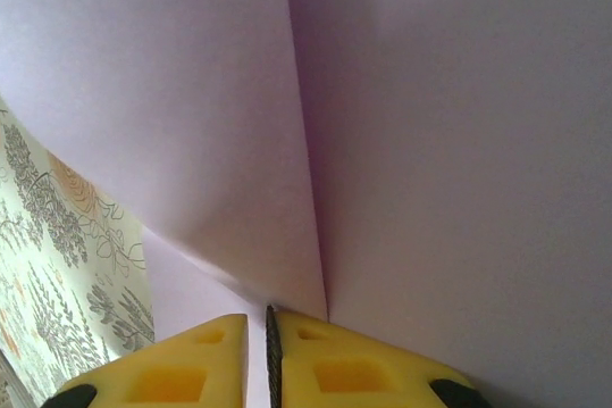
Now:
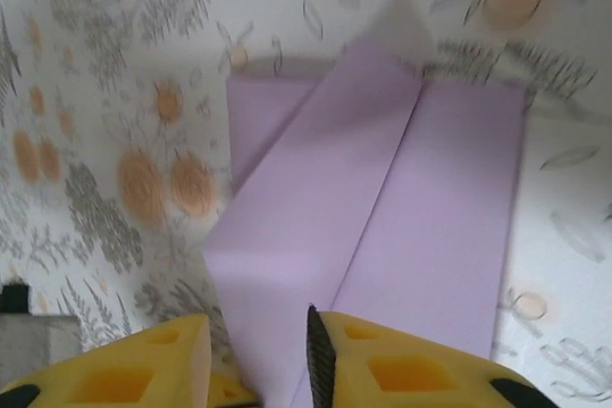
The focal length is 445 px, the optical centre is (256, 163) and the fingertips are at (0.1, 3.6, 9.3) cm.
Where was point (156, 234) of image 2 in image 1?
[93, 223]
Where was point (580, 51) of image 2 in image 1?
out of view
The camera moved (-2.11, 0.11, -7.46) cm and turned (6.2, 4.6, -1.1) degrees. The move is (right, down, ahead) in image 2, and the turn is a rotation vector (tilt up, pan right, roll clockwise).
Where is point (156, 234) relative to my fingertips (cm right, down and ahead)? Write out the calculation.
Match in image 1: (93, 223)
Lens distortion: small
With the camera's turn undone = (93, 223) rotated by (-6.2, -4.6, 1.1) degrees = (46, 272)
Parallax in x = 46 - 156 = -110 px
Pixels from centre = 46 - 256 = -210 px
Depth = (focal length × move right - pixels from centre × move ahead) / parallax = (445 × (-2.11) - (-210) × (-7.46)) / (-110) = (-938.95 - 1566.6) / (-110) = -2505.55 / (-110) = 22.8 cm
Right of the camera = (x - centre x) × depth / focal length = (156 - 256) × 22.8 / 445 = -5.1 cm
Down from the camera = (y - centre y) × depth / focal length = (234 - 163) × 22.8 / 445 = 3.6 cm
Offset = (right, down, depth) - fingertips = (-5.1, 3.6, 22.8) - (0.1, 3.6, 9.3) = (-5.2, 0.0, 13.5) cm
Between the fingers? no
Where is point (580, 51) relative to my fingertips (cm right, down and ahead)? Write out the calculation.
Match in image 1: out of view, so can't triangulate
Depth ≈ 9.6 cm
Right of the camera = (x - centre x) × depth / focal length = (580 - 256) × 9.6 / 445 = 7.0 cm
Down from the camera = (y - centre y) × depth / focal length = (51 - 163) × 9.6 / 445 = -2.4 cm
Offset = (right, down, depth) - fingertips = (7.0, -2.4, 9.6) - (0.1, 3.6, 9.3) = (6.9, -6.0, 0.3) cm
Between the fingers? no
